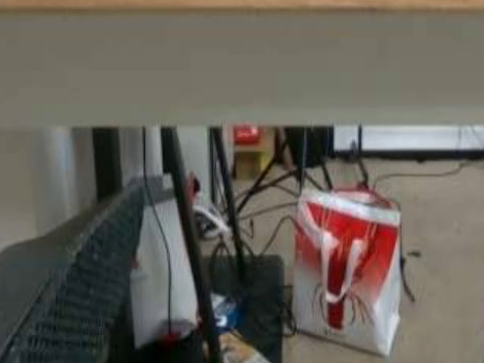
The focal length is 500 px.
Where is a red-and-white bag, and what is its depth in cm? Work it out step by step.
Pixel: (345, 274)
Edges: (295, 272), (400, 272)
Apparent span = 400 - 295 = 105 px
Actual span ≈ 29.7 cm
Depth = focal length · actual span / apparent span = 500 · 29.7 / 105 = 141.4 cm
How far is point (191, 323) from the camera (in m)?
1.22
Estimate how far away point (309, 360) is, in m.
1.38
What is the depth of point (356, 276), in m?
1.36
